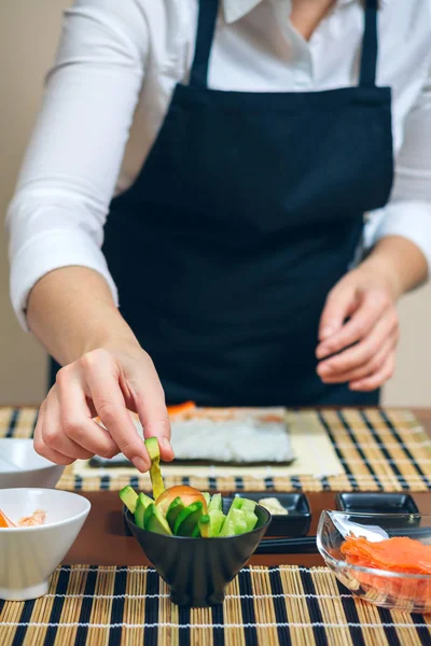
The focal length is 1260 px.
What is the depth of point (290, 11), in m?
1.459
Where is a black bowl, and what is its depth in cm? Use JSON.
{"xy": [199, 561], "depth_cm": 94.1}
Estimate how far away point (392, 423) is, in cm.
148.7
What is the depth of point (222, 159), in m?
1.469
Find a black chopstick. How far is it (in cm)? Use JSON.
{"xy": [288, 546], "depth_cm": 106.5}
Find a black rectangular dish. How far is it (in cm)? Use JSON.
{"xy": [293, 510], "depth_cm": 113.3}
